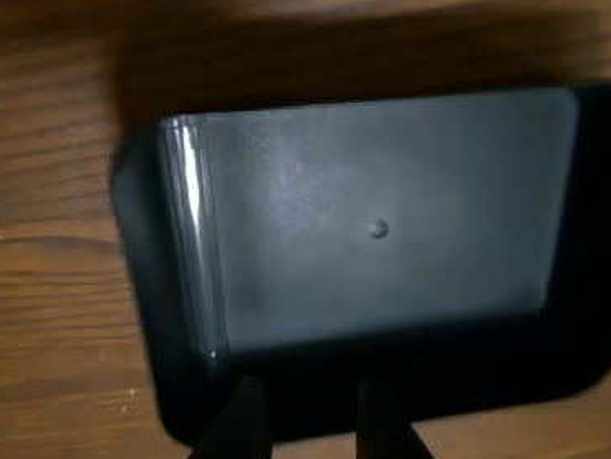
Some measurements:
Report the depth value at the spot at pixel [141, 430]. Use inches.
9.8 inches

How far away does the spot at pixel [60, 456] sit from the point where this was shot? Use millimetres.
250 millimetres

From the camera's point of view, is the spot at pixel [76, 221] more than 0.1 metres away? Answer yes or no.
yes

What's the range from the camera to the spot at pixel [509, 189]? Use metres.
0.223 metres

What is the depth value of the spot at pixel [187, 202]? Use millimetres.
201 millimetres

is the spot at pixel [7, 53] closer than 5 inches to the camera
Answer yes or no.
no

